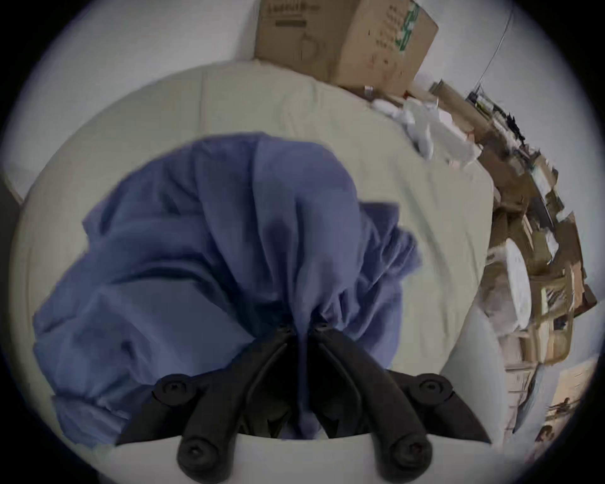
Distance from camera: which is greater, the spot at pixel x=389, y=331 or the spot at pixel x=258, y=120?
Checking the spot at pixel x=389, y=331 against the spot at pixel x=258, y=120, the farther from the camera turns out to be the spot at pixel x=258, y=120.

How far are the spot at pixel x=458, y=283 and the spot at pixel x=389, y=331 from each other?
The spot at pixel x=458, y=283 and the spot at pixel x=389, y=331 sit about 11.6 cm from each other.

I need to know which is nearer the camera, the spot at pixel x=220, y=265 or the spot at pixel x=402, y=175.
The nearer to the camera, of the spot at pixel x=220, y=265 and the spot at pixel x=402, y=175, is the spot at pixel x=220, y=265.

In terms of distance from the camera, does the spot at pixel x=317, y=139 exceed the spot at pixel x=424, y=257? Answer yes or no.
yes

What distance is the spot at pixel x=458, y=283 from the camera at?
The range from the camera to the spot at pixel x=458, y=283 is 15.1 cm.

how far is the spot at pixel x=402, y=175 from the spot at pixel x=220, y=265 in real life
The 3D distance between the spot at pixel x=220, y=265 and the spot at pixel x=402, y=175 comes to 23.6 cm.

